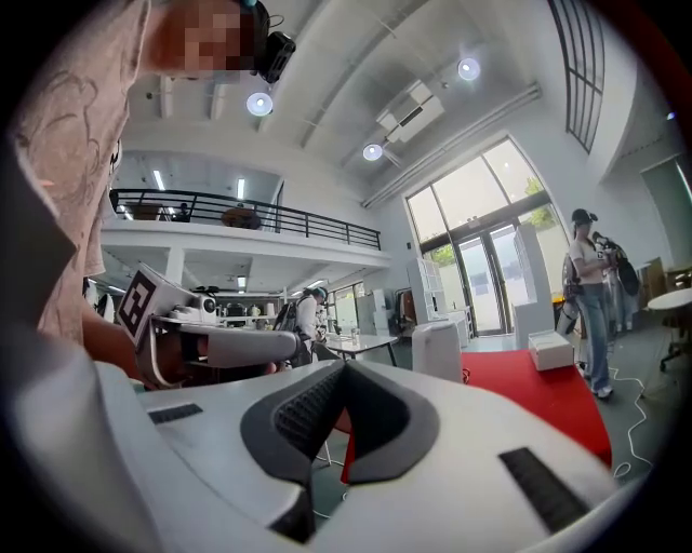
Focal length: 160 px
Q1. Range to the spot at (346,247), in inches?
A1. 144.1 inches

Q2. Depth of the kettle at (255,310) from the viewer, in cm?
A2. 239.6 centimetres

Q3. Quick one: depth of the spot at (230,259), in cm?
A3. 298.7 centimetres

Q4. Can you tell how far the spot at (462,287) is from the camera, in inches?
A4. 126.1 inches

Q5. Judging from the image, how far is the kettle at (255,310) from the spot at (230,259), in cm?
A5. 144.5 centimetres

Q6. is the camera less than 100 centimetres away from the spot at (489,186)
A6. No

